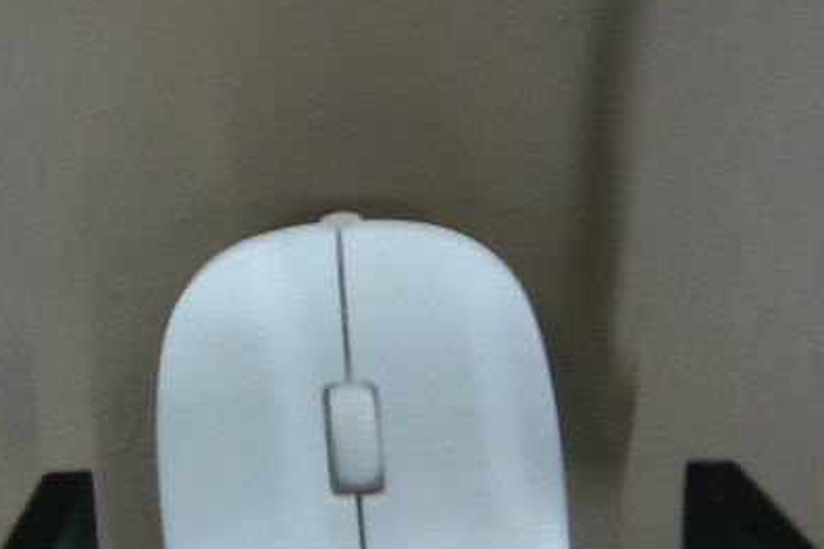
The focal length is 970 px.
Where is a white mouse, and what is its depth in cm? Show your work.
Location: (356, 421)
Edges: (159, 426), (556, 426)
Size in pixels = 556 - 159 = 397 px
Actual size ≈ 5.6 cm
Distance from the camera = focal length * actual size / size in pixels = 970 * 5.6 / 397 = 13.7 cm
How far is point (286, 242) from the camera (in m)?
0.138
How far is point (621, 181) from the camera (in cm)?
14.5
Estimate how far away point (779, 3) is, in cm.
13.8
